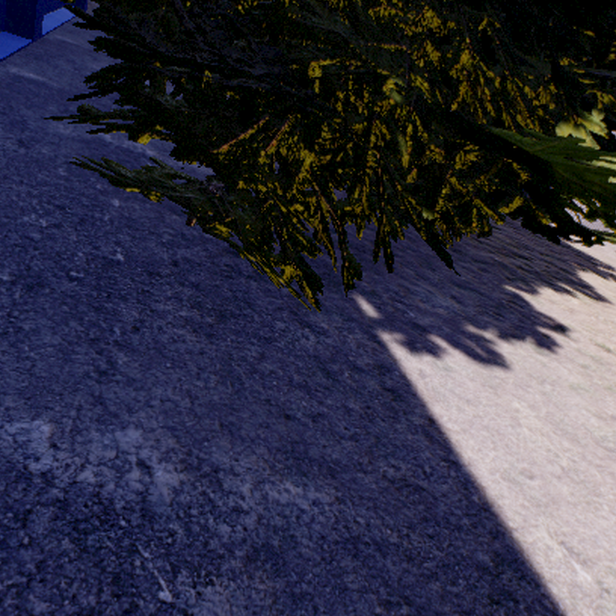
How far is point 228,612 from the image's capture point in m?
1.72

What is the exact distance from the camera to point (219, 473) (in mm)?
2189

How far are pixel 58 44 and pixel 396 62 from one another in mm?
9204

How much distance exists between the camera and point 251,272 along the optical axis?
4.00 meters

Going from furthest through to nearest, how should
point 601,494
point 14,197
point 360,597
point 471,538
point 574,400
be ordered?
point 574,400
point 14,197
point 601,494
point 471,538
point 360,597

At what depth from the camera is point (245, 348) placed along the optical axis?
3075 mm

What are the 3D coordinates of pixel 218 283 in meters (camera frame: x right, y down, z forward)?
(-0.70, -0.20, 3.64)

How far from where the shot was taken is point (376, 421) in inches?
117

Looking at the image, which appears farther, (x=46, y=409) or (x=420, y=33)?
(x=420, y=33)

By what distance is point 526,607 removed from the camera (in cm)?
227

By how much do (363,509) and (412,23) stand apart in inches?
131

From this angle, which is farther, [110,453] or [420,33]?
[420,33]

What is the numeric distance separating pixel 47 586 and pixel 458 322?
402 centimetres

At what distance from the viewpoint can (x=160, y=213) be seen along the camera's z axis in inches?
170

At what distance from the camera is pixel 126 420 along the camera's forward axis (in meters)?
2.22

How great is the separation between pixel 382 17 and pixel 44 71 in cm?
613

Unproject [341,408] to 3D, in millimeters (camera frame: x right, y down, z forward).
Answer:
(189, 595, 2946)

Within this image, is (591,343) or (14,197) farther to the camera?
(591,343)

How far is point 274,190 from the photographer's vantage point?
148 inches

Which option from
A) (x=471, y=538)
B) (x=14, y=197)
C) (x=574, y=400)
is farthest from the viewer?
(x=574, y=400)

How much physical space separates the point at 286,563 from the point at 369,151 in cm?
273

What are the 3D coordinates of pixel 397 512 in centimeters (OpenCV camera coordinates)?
(42, 99, 243)

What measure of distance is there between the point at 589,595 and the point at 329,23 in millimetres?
3512
